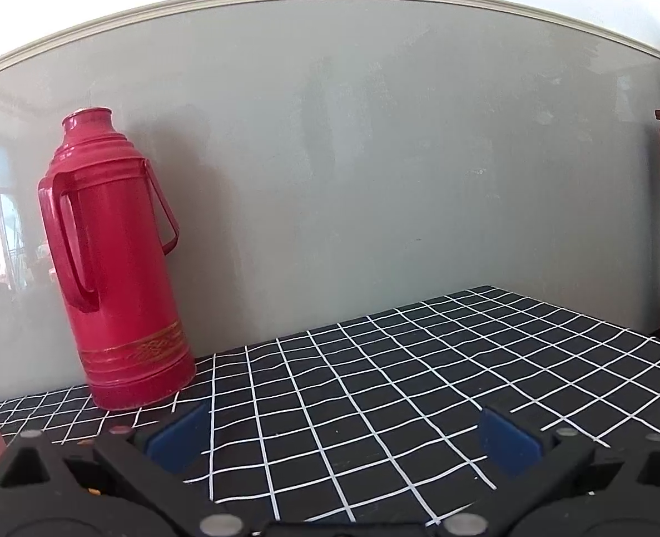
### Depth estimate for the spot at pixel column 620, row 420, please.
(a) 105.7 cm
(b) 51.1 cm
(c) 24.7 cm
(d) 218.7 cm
c

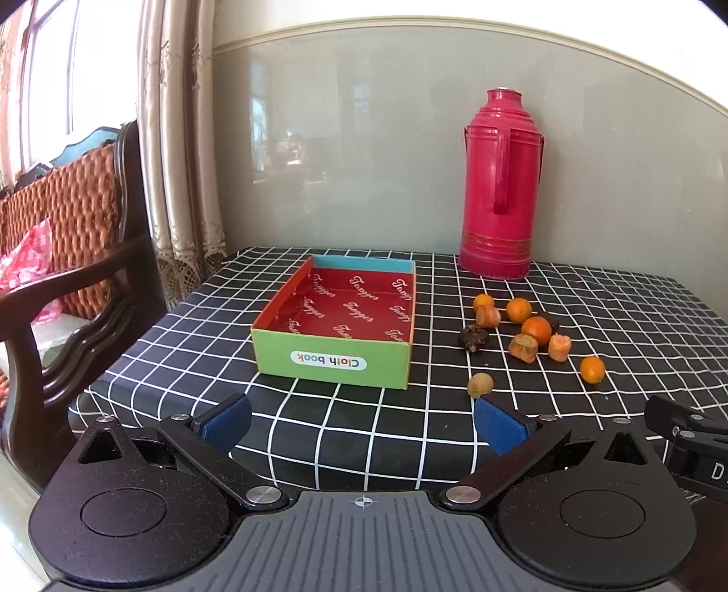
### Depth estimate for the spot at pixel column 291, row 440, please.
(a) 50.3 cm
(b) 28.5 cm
b

